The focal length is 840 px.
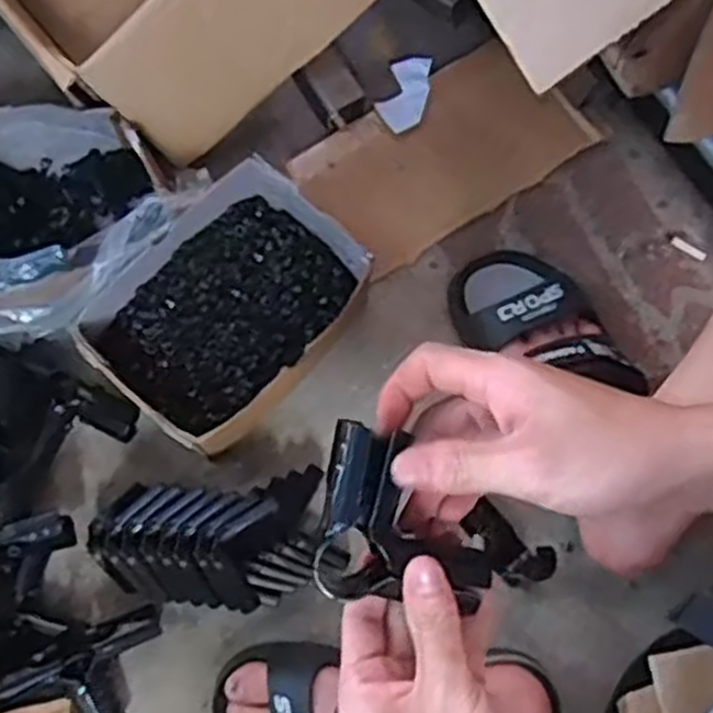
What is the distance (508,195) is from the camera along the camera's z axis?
0.80 metres

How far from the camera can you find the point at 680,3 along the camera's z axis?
595 mm

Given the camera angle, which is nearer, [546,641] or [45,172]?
[546,641]

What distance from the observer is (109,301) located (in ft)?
2.19

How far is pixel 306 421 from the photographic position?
0.73m

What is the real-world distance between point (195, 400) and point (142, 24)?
1.025 feet

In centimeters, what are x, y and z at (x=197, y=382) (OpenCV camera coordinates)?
(-13.0, 2.1, 68.6)

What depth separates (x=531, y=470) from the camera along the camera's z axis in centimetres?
35.5

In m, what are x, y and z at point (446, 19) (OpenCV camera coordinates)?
(0.084, -0.315, 0.787)

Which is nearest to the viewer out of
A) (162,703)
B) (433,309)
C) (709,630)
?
(709,630)

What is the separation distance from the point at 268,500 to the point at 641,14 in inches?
17.47

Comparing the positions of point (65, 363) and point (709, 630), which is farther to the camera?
point (65, 363)

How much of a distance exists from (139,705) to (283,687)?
0.433 ft

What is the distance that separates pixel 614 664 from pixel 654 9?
48.9 centimetres

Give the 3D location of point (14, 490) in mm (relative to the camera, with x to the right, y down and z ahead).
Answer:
(-277, 109, 672)

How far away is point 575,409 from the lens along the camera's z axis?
14.07 inches

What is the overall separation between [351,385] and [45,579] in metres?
0.30

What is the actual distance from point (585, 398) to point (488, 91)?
521mm

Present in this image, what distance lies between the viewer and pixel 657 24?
0.62 meters

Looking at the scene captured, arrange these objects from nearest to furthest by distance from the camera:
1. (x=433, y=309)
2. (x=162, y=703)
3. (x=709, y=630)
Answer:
(x=709, y=630) → (x=162, y=703) → (x=433, y=309)

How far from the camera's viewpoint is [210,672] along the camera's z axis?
0.68m

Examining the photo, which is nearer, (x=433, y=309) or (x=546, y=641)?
(x=546, y=641)

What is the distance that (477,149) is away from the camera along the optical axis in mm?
803
